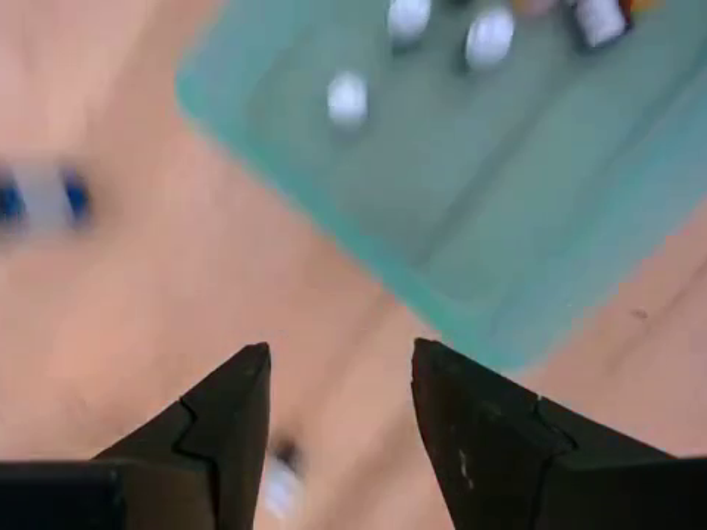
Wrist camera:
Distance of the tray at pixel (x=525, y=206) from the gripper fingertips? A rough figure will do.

19 centimeters

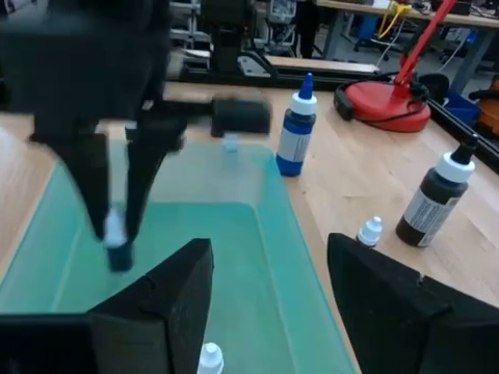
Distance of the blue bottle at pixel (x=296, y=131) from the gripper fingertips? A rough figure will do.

27 centimeters

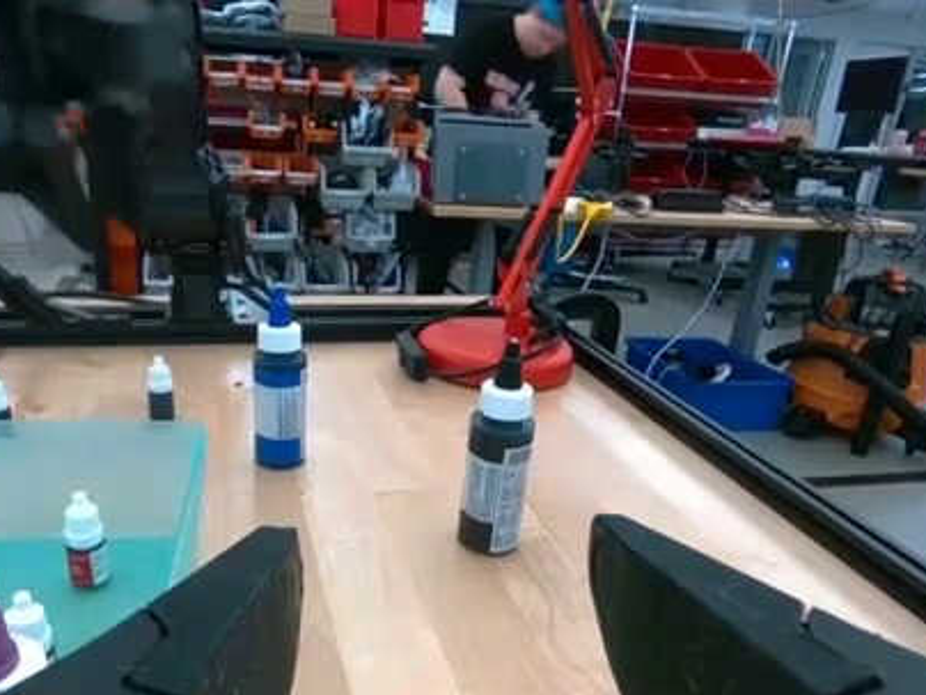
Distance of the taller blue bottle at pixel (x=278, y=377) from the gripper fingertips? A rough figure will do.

36 centimeters

